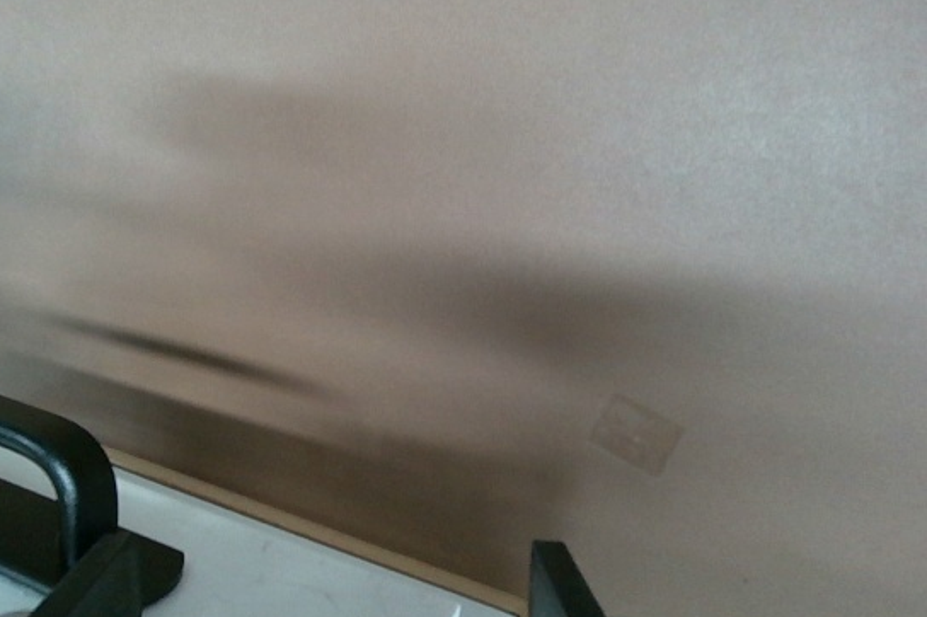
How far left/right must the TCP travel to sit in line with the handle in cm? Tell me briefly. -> Around 6.5 cm to the left.
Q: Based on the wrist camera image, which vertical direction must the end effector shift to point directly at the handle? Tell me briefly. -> That's a move up.
